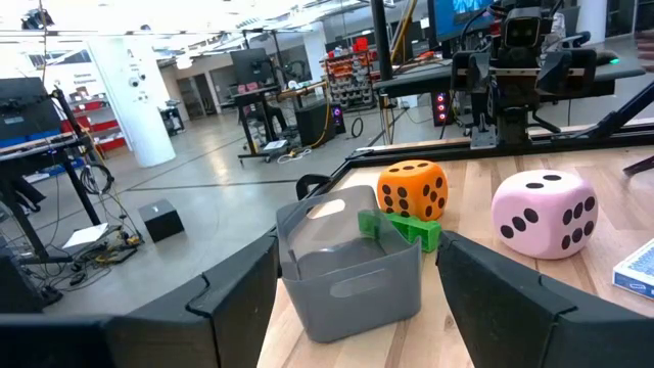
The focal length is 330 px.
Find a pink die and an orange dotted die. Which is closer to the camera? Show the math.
Pink die: at (544, 199), depth ≈ 34.1 cm
Orange dotted die: at (412, 184), depth ≈ 47.0 cm
Compare the depths: 34.1 < 47.0
Answer: pink die
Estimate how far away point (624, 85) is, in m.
0.969
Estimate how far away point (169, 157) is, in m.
5.916
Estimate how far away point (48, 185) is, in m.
5.030
